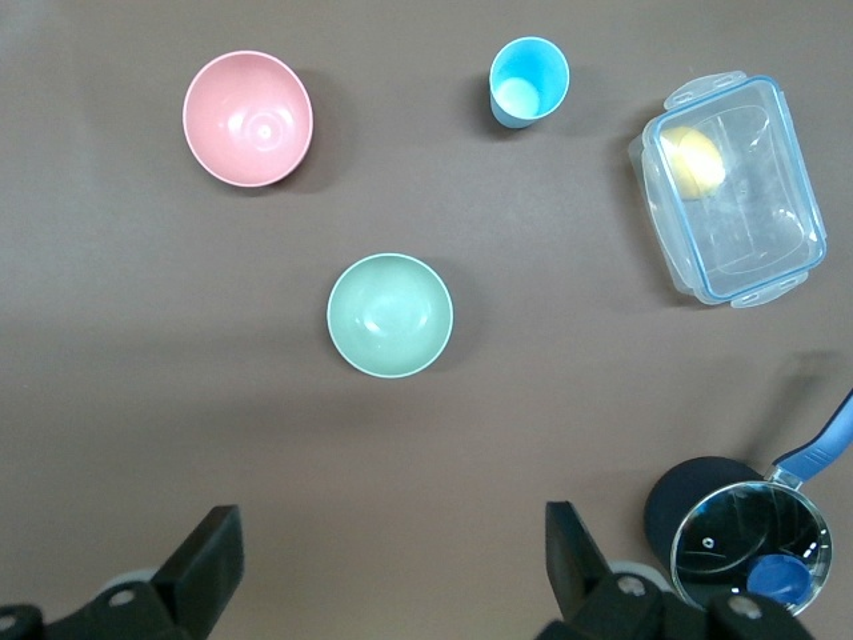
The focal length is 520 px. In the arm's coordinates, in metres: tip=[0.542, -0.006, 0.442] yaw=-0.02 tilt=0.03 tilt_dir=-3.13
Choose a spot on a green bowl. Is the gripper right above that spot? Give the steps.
Green bowl: at (389, 314)
Spot straight below the gripper: (429, 329)
Offset right in the image: about -0.046 m
Offset up in the image: about 0.017 m
Image right, in the arm's axes = (cos(yaw), sin(yaw)) = (cos(-0.02), sin(-0.02)) = (1.000, -0.020)
Image up, in the arm's axes = (-sin(yaw), cos(yaw)) = (0.020, 1.000)
Move = offset right * image right + offset up * image up = -0.046 * (1.000, -0.020) + 0.017 * (0.020, 1.000) = (-0.046, 0.018) m
Target = tip + move = (0.542, -0.006) + (-0.046, 0.018) = (0.496, 0.012) m
Distance to move = sqrt((-0.046)^2 + 0.018^2) = 0.049 m
Lined up (within 0.02 m)? 0.049 >= 0.02, so no
